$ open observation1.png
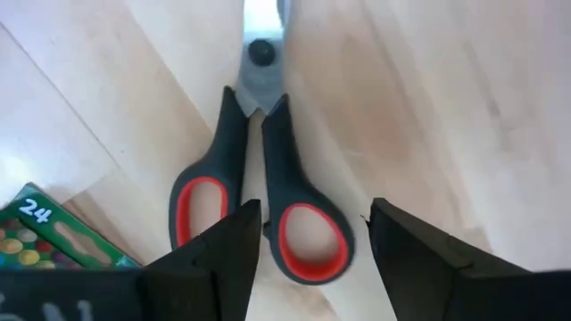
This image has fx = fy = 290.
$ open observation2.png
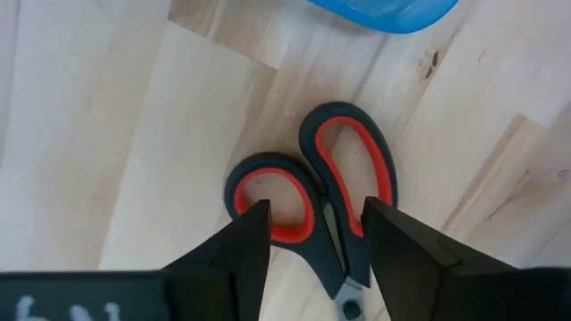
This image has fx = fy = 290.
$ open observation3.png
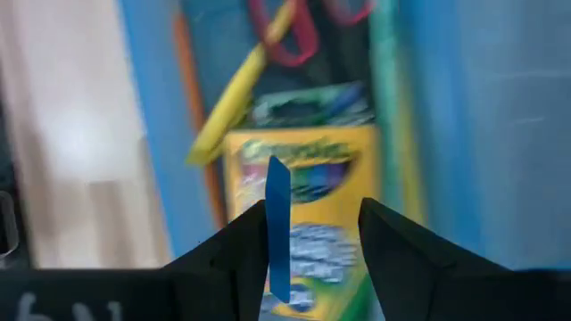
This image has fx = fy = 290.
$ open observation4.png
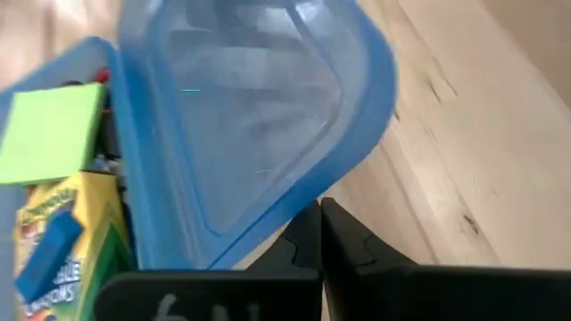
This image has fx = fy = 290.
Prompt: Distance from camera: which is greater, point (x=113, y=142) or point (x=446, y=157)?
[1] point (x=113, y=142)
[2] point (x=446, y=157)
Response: [1] point (x=113, y=142)

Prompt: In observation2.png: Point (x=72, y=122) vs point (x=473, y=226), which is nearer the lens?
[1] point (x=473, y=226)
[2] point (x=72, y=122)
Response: [2] point (x=72, y=122)

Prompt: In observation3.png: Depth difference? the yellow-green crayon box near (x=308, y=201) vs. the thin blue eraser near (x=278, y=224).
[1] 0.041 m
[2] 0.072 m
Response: [1] 0.041 m

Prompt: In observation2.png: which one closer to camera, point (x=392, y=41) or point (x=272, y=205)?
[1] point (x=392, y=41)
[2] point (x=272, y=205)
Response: [1] point (x=392, y=41)

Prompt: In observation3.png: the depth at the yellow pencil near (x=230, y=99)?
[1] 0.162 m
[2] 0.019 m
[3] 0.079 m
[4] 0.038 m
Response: [1] 0.162 m

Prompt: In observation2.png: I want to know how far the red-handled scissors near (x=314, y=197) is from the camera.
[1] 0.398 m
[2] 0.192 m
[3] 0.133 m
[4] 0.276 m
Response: [3] 0.133 m

